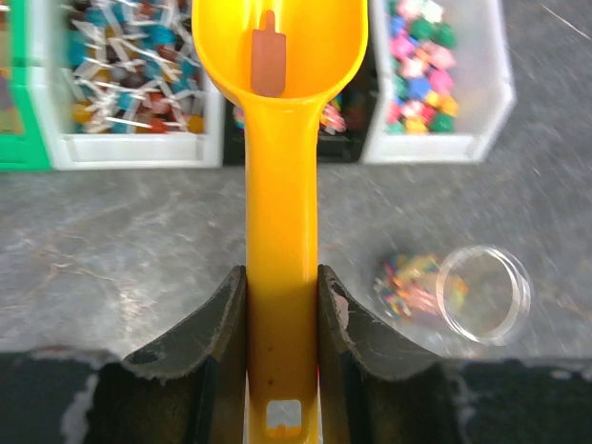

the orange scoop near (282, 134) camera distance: 126 millimetres
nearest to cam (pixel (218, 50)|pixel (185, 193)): Pixel (218, 50)
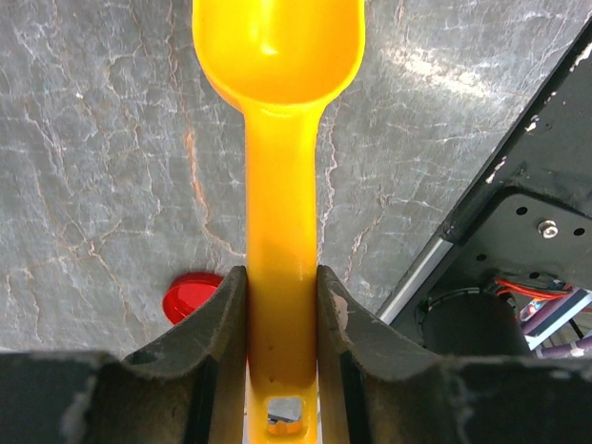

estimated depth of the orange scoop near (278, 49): 145 millimetres
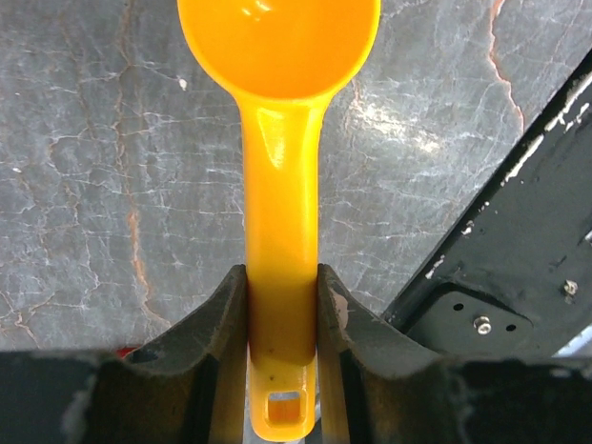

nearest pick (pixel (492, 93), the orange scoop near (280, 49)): The orange scoop near (280, 49)
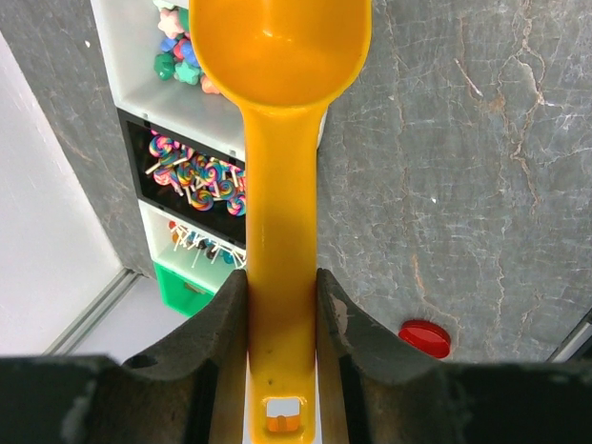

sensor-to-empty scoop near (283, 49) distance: 127 millimetres
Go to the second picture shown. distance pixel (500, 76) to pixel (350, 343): 184 millimetres
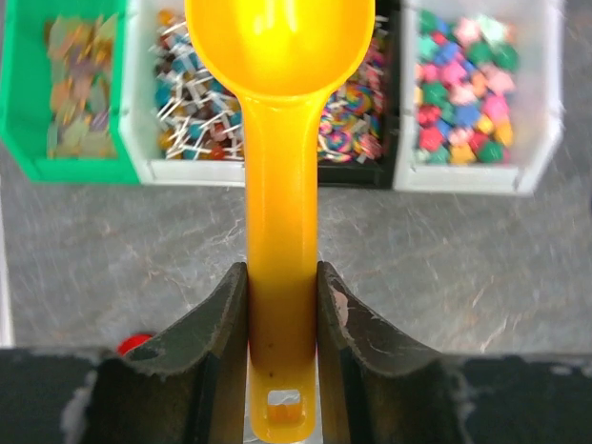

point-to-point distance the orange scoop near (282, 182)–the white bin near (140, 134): 294 millimetres
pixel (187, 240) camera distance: 424 millimetres
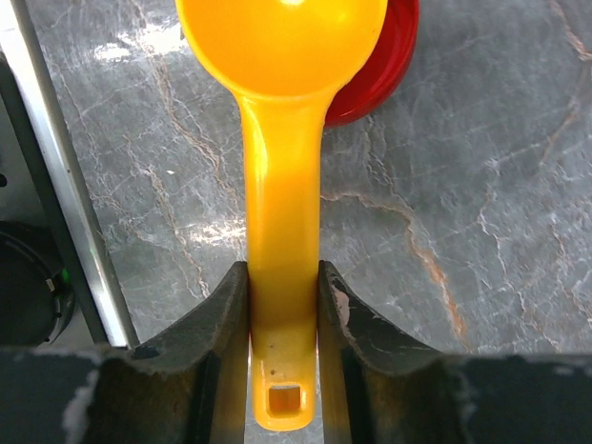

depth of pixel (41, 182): 181 millimetres
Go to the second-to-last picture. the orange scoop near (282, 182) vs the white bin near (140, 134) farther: The white bin
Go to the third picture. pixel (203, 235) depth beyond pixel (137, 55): 52 millimetres
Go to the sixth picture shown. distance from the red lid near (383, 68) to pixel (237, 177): 75 millimetres
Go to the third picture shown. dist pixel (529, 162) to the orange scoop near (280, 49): 150 millimetres
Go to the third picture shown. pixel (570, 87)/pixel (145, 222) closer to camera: Pixel (570, 87)
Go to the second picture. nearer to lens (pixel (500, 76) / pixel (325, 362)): Pixel (325, 362)
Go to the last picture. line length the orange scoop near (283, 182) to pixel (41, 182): 127 millimetres
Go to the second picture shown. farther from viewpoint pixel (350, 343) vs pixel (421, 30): Pixel (421, 30)
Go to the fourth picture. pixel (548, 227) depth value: 347 millimetres
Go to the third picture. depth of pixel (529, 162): 209 millimetres
